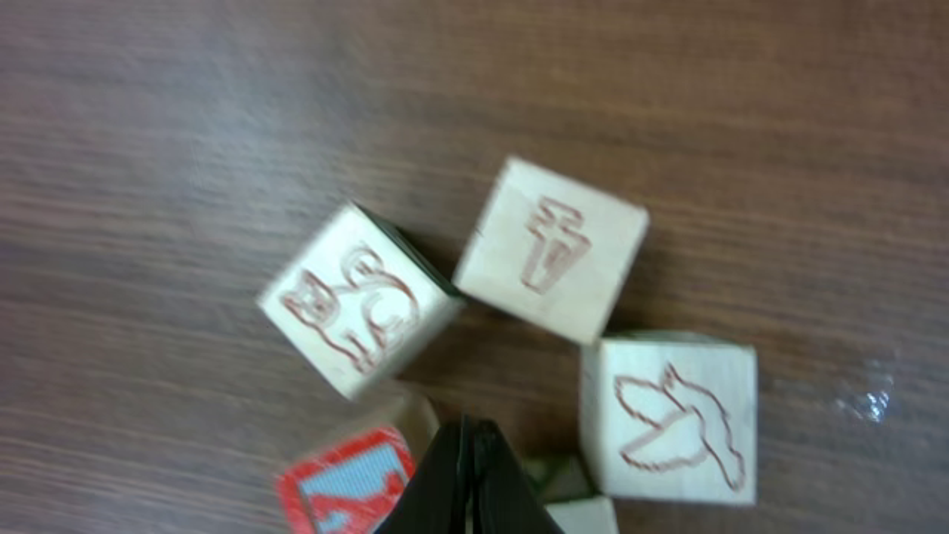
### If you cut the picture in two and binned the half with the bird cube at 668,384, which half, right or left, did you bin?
Right

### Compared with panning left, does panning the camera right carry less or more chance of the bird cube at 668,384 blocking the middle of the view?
More

